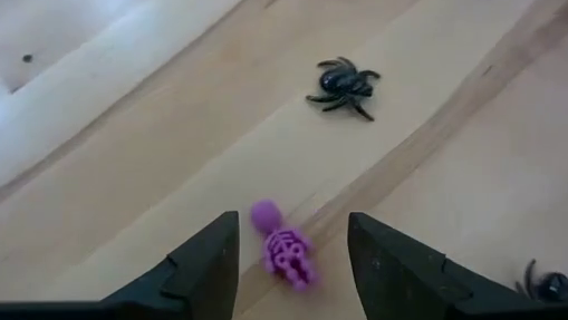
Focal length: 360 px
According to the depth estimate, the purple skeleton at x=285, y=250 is 12.8 cm from the camera.
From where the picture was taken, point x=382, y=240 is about 8.6 cm away.
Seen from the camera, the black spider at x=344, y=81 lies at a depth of 15.4 cm.
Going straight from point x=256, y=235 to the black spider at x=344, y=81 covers 7.3 cm.
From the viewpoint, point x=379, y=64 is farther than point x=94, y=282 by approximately 2.4 cm.
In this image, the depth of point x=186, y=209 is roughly 14.3 cm.
